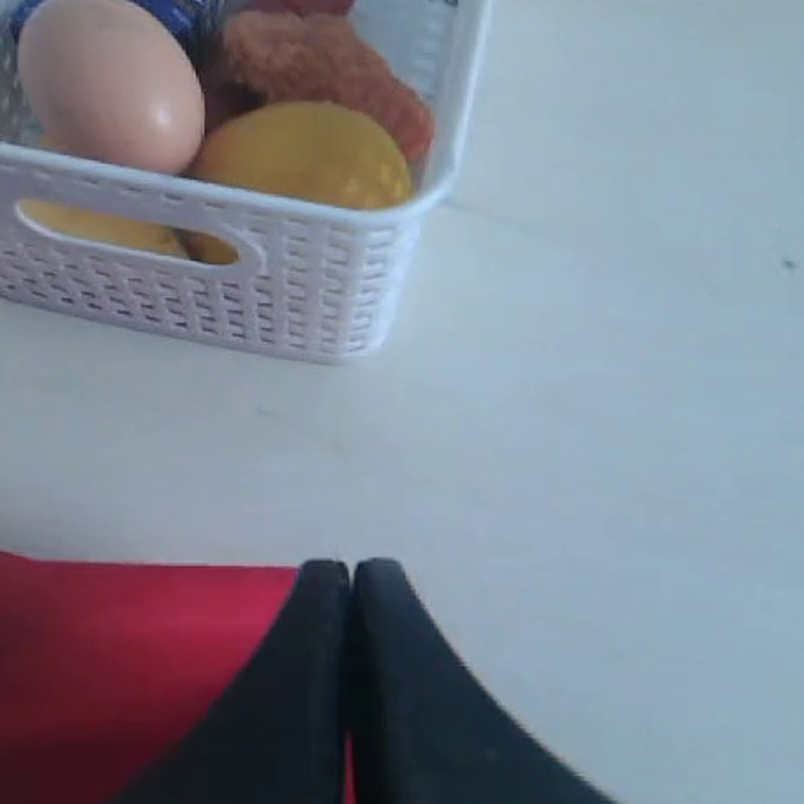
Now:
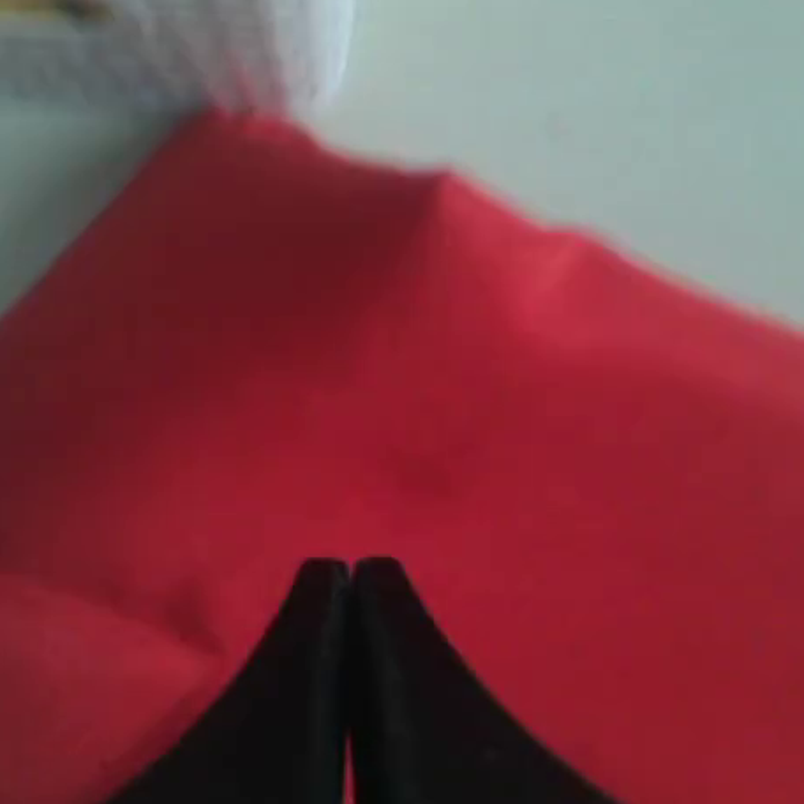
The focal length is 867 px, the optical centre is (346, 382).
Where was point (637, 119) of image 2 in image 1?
[648, 402]
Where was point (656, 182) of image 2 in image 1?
[664, 453]
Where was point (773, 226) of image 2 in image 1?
[760, 502]
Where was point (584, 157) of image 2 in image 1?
[605, 425]
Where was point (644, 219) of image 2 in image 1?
[654, 481]
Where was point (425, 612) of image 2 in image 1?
on the gripper
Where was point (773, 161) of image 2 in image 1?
[758, 450]
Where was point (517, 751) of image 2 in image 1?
on the gripper
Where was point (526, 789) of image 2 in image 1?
on the gripper
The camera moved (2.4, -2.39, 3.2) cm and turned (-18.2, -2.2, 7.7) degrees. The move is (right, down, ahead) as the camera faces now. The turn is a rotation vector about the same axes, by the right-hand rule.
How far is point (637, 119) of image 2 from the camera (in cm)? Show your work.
Same point in image 1: (648, 402)
Lens distortion: small
With the camera's turn undone = (648, 402) rotated by (18.2, 2.2, -7.7) degrees = (684, 71)
Parallax in y = 71 − 119 = -48 px
Pixels from centre = 71 − 382 = -311 px
Depth = (focal length × move down − pixels from centre × move ahead) ÷ parallax = (867 × (-2.39) − (-311) × 3.2) ÷ (-48) = (-2072.13 − (-995.2)) ÷ (-48) = -1076.93 ÷ (-48) = 22.4 cm
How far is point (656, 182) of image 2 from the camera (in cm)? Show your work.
Same point in image 1: (664, 453)
Lens distortion: small
With the camera's turn undone = (664, 453) rotated by (18.2, 2.2, -7.7) degrees = (702, 125)
Parallax in y = 125 − 182 = -57 px
Pixels from centre = 125 − 382 = -257 px
Depth = (focal length × move down − pixels from centre × move ahead) ÷ parallax = (867 × (-2.39) − (-257) × 3.2) ÷ (-57) = (-2072.13 − (-822.4)) ÷ (-57) = -1249.73 ÷ (-57) = 21.9 cm
